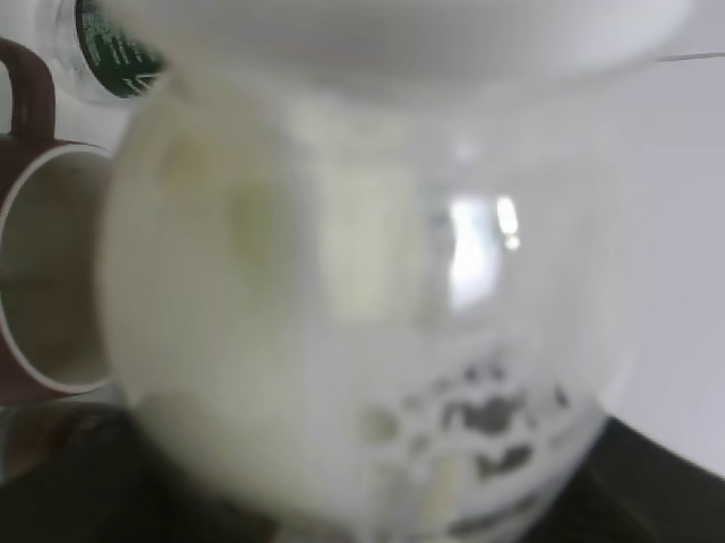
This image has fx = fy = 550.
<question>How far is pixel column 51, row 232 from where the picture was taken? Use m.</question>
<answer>Roughly 0.191 m from the viewpoint.</answer>
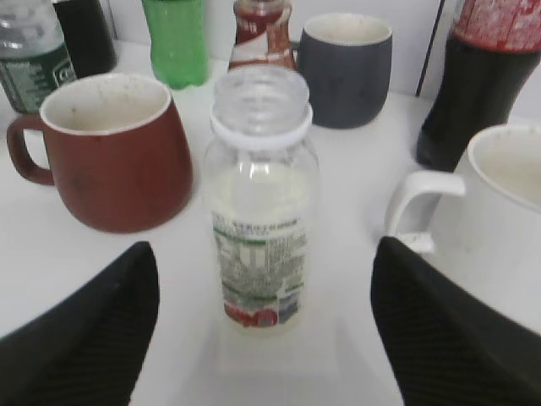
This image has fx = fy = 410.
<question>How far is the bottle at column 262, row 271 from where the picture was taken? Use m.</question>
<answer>Roughly 0.181 m from the viewpoint.</answer>
